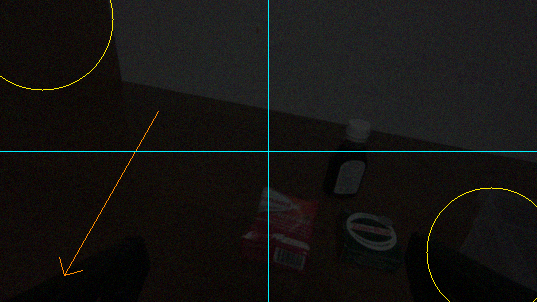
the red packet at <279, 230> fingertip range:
185 mm.
